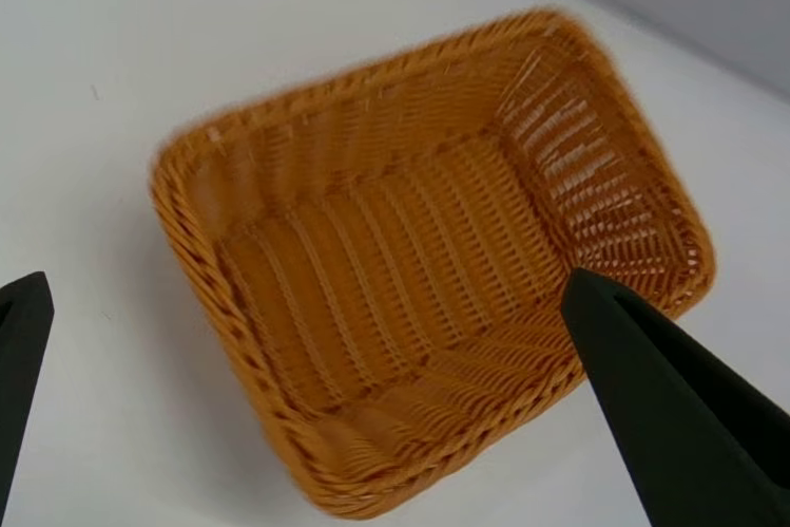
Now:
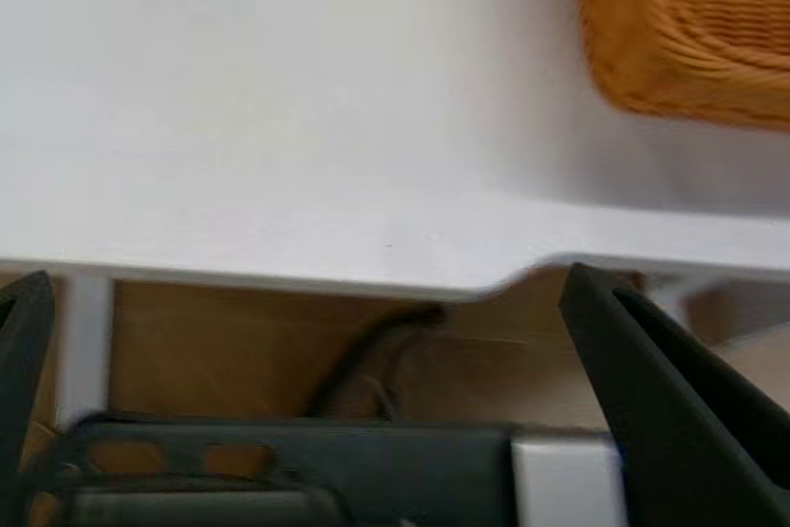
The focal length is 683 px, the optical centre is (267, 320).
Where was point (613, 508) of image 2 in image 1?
out of view
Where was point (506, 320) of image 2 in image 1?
hidden
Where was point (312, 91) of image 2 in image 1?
out of view
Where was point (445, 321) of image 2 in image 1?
hidden
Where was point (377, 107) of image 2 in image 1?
out of view
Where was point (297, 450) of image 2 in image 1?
out of view
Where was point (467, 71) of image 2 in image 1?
out of view
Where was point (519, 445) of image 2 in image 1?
out of view
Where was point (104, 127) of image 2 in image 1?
out of view
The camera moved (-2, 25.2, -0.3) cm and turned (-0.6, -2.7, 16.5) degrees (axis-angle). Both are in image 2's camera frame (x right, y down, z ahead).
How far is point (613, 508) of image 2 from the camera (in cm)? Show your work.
Match in image 1: out of view, so can't triangulate
Estimated depth: about 33.0 cm
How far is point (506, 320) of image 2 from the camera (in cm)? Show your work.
Match in image 1: hidden, so can't triangulate
Estimated depth: about 120.0 cm
